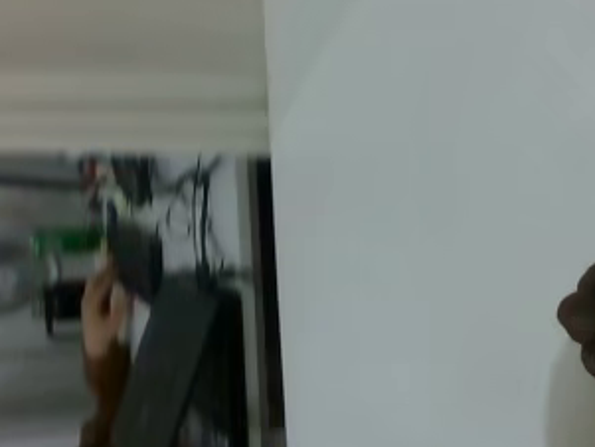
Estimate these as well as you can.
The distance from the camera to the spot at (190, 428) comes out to 1605 mm.
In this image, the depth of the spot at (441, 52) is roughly 617 mm.
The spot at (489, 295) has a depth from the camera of 583 mm.
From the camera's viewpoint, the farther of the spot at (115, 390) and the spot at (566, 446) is the spot at (115, 390).
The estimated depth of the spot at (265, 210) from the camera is 1372 mm.
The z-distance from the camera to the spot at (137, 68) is 923 mm.
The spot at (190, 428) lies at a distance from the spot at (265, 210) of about 385 mm.
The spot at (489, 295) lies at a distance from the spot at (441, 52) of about 129 mm.
